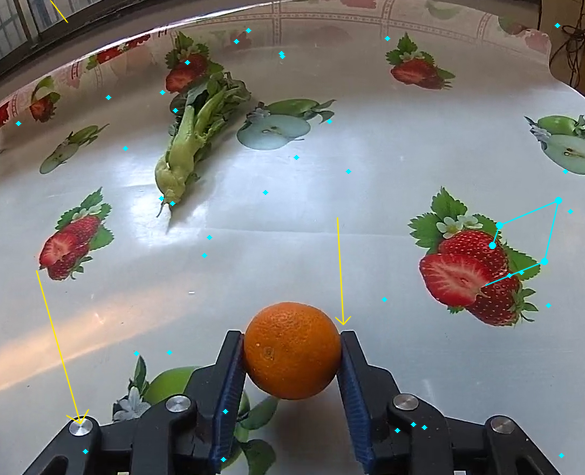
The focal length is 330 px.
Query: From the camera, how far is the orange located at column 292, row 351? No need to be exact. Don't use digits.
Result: Ten centimetres.
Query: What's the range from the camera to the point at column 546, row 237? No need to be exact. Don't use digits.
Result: Sixteen centimetres.
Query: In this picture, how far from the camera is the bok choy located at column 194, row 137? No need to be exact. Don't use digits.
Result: Twenty-three centimetres.
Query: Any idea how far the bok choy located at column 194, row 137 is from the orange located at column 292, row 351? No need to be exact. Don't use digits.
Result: Eighteen centimetres.
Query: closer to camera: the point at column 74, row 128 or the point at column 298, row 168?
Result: The point at column 298, row 168.
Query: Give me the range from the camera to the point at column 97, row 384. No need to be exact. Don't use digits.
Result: Thirteen centimetres.
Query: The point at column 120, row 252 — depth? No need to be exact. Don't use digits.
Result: Nineteen centimetres.
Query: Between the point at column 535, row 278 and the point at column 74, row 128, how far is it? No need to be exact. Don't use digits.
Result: Fifty-one centimetres.
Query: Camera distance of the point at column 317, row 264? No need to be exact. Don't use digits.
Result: Seventeen centimetres.
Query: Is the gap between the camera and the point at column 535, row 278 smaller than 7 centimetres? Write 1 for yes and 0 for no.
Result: 0
